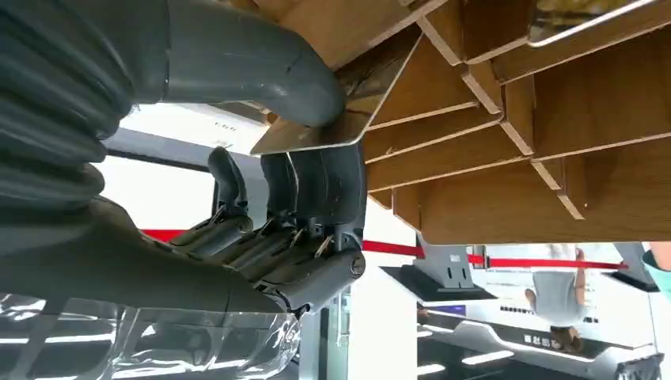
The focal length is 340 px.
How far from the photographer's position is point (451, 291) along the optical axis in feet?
4.540

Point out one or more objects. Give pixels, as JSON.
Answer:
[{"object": "thin card", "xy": [349, 102]}]

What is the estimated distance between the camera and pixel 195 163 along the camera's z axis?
3174mm

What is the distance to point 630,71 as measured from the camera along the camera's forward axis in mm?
119

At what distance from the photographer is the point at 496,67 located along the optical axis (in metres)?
0.125

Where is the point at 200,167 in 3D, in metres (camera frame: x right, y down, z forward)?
(-1.263, -0.236, 3.194)

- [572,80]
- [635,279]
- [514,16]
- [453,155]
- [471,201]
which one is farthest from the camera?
[635,279]

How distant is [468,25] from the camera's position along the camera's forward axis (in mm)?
117

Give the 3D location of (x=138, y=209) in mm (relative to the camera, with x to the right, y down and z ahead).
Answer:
(-1623, 138, 2806)

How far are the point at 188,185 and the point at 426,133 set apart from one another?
3223 millimetres

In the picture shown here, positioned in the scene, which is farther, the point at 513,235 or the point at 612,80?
the point at 513,235

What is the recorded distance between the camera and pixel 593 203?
16.2 cm

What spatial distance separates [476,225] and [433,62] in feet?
0.357

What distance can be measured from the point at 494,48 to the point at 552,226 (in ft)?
0.358

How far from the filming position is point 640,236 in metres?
0.146

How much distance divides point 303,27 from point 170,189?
3.146 m

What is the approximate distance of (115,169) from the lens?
9.051 feet

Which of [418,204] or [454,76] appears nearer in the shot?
[454,76]
